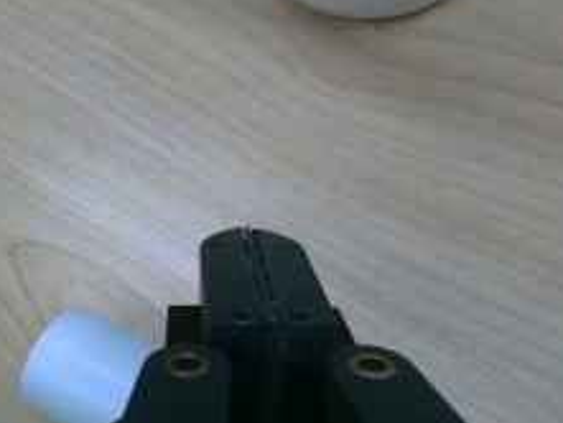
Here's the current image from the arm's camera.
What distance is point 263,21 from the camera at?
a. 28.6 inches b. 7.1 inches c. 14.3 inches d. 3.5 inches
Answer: b
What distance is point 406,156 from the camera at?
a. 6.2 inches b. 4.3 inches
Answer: a
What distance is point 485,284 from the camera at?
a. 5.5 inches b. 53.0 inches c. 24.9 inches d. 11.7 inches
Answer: a
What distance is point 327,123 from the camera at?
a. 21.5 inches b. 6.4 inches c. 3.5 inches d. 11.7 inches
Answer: b
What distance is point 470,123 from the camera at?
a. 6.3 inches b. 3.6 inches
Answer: a
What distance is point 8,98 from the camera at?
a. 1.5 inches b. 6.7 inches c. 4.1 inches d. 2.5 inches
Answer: b
